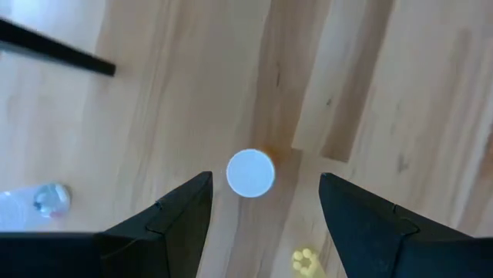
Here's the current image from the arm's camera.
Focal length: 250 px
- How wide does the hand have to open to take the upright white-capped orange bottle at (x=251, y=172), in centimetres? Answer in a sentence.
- To fit around the upright white-capped orange bottle at (x=251, y=172), the fingers should spread 2.7 cm.
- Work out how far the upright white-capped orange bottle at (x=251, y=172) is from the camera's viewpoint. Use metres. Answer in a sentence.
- The upright white-capped orange bottle at (x=251, y=172) appears at a camera distance of 0.139 m.
